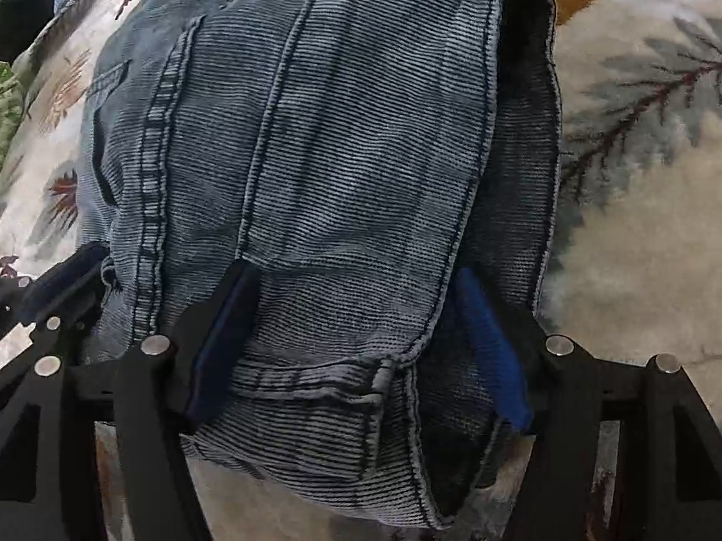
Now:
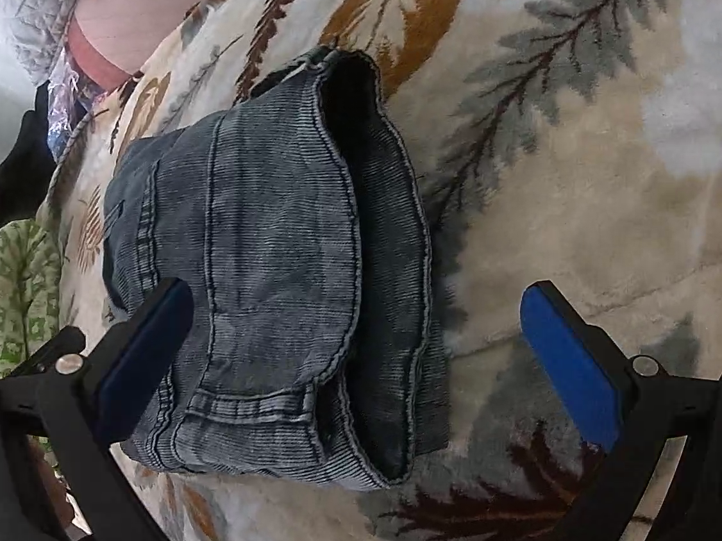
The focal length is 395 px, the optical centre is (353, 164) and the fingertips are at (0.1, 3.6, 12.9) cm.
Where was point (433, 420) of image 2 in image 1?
[503, 447]
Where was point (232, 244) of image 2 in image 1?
[295, 166]
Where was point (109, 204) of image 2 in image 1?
[104, 64]
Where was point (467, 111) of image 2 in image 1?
[600, 95]
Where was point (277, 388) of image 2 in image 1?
[328, 361]
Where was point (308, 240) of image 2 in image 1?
[408, 190]
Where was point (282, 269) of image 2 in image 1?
[361, 218]
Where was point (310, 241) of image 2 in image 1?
[409, 192]
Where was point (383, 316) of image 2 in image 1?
[471, 309]
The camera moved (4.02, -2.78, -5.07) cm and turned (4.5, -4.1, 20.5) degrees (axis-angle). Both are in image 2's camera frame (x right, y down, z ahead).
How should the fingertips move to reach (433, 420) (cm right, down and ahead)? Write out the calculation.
In image 1: (503, 447)
Lens distortion: too large to triangulate
Estimated depth ≈ 12.2 cm
Right of the camera ≈ 3.0 cm
Down from the camera ≈ 9.5 cm
Offset = (right, down, depth) - fingertips = (3.0, 9.5, 12.2) - (0.1, 3.6, 12.9) = (2.9, 5.9, -0.7) cm
Is that point where the fingertips would close? no
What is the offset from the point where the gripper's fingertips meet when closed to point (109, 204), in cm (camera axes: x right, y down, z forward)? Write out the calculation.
In image 1: (104, 64)
Lens distortion: too large to triangulate
Estimated depth ≈ 22.3 cm
Right of the camera ≈ -16.0 cm
Down from the camera ≈ 2.7 cm
Offset = (right, down, depth) - fingertips = (-16.0, 2.7, 22.3) - (0.1, 3.6, 12.9) = (-16.1, -0.9, 9.4) cm
Is that point where the fingertips would close? no
